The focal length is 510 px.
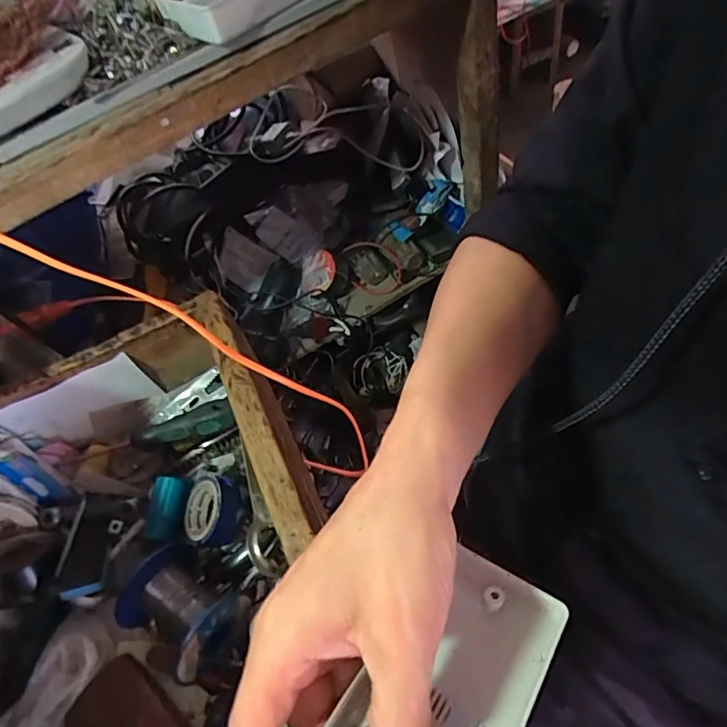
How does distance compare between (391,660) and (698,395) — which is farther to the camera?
(698,395)

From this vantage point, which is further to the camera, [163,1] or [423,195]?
[423,195]

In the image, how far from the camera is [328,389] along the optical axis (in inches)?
40.45

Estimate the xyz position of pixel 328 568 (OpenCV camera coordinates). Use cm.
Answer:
(-1.4, 8.3, 20.5)

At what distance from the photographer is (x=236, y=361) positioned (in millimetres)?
373

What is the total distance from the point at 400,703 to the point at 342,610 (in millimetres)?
37

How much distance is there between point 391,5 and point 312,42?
81mm

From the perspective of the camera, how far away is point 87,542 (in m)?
0.414

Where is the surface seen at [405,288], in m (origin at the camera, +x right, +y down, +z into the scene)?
(0.064, -0.114, 0.780)

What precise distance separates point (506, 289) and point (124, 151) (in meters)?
0.330

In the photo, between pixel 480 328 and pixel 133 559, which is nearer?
pixel 480 328

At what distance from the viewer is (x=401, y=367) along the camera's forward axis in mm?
932

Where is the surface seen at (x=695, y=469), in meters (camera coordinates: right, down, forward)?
(0.176, 0.056, 0.269)

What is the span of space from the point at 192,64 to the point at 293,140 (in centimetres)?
32.2

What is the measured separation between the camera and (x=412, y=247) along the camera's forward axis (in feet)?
2.499

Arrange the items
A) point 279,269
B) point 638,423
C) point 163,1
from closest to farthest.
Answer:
point 638,423, point 163,1, point 279,269

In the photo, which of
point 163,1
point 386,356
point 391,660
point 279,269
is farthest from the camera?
point 386,356

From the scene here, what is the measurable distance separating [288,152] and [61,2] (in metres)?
0.334

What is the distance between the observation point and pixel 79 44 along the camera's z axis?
42.1 cm

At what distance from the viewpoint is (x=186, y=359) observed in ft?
1.468

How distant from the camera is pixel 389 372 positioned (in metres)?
0.939

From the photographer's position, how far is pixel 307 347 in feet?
2.481
